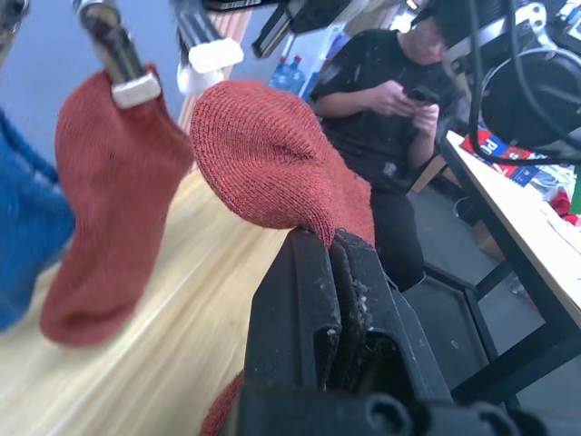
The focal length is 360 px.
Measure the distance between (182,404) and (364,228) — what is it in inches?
9.98

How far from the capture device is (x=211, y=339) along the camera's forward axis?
348 mm

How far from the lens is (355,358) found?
0.06 m

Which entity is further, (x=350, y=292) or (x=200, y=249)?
(x=200, y=249)

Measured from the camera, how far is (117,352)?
0.31 meters

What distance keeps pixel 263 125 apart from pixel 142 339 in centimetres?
29.3

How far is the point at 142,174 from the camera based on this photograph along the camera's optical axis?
0.670ft

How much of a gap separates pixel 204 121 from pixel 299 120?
3.1 centimetres

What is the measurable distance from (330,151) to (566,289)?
0.95 meters

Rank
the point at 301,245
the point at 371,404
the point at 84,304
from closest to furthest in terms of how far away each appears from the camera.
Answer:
the point at 371,404, the point at 301,245, the point at 84,304

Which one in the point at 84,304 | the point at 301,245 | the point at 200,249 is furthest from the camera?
the point at 200,249

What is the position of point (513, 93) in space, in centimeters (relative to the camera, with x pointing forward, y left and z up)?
(24.2, -15.5, 8.5)

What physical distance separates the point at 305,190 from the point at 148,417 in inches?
10.43

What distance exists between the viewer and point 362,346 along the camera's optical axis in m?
0.06

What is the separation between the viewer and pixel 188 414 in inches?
11.21

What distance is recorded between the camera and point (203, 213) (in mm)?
509

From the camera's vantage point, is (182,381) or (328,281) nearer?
(328,281)

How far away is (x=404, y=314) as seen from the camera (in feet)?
0.22

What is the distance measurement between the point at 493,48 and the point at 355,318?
0.26 metres

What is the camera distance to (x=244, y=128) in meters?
0.10

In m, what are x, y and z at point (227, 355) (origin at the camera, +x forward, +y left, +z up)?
(0.338, 0.057, -0.131)

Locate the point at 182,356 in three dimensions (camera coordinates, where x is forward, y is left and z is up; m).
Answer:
(0.324, 0.096, -0.127)
